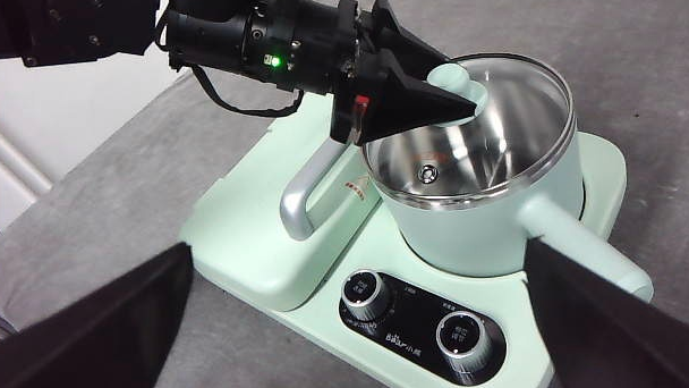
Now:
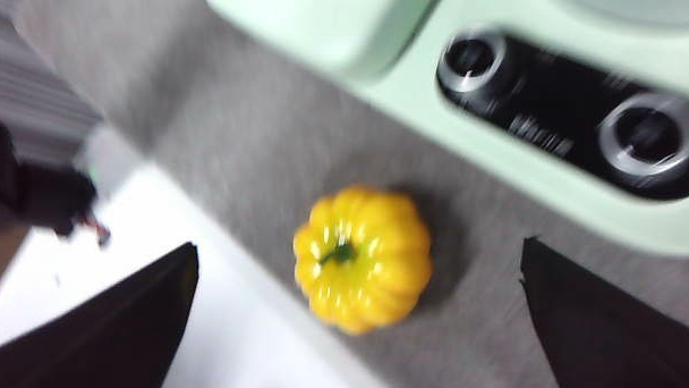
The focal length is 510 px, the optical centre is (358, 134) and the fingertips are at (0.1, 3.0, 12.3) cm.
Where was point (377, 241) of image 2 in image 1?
out of view
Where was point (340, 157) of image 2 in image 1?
[260, 384]
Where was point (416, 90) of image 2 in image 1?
[324, 315]
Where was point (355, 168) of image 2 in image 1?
out of view
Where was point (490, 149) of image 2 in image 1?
[371, 356]
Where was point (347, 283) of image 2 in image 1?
out of view
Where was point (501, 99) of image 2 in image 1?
[379, 320]
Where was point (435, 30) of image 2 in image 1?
[339, 274]
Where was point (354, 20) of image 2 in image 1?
[287, 261]
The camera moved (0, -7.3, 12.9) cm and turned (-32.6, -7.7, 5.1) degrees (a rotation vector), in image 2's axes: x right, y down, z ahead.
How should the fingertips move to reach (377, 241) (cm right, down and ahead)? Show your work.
Same point in image 1: out of view, so can't triangulate
Estimated depth ~ 27.7 cm
Right of the camera = (x - centre x) * depth / focal length = (377 - 358) * 27.7 / 510 = 1.0 cm
Down from the camera = (y - centre y) * depth / focal length = (241 - 134) * 27.7 / 510 = 5.8 cm
From the fingertips = (right, down, depth) - fingertips = (1.0, 5.8, 27.7) - (0.1, 3.0, 12.3) = (0.9, 2.8, 15.4) cm
Is that point where the fingertips would close? no
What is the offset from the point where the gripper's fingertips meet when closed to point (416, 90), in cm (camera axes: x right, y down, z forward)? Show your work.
Same point in image 1: (324, 315)
Lens distortion: small
Corrected for the turn = (324, 315) rotated by (32.6, 7.7, -5.1) degrees = (397, 15)
Parallax in y = 15 - 90 = -75 px
Pixels from centre = 15 - 134 = -119 px
Depth = (focal length * move down - pixels from centre * move ahead) / parallax = (510 * (-7.3) - (-119) * 12.9) / (-75) = (-3723 - (-1535.1)) / (-75) = -2187.9 / (-75) = 29.2 cm
Right of the camera = (x - centre x) * depth / focal length = (416 - 358) * 29.2 / 510 = 3.3 cm
Down from the camera = (y - centre y) * depth / focal length = (90 - 134) * 29.2 / 510 = -2.5 cm
From the fingertips = (right, down, depth) - fingertips = (3.3, -2.5, 29.2) - (0.1, 3.0, 12.3) = (3.2, -5.5, 16.9) cm
Is that point where the fingertips would close? no
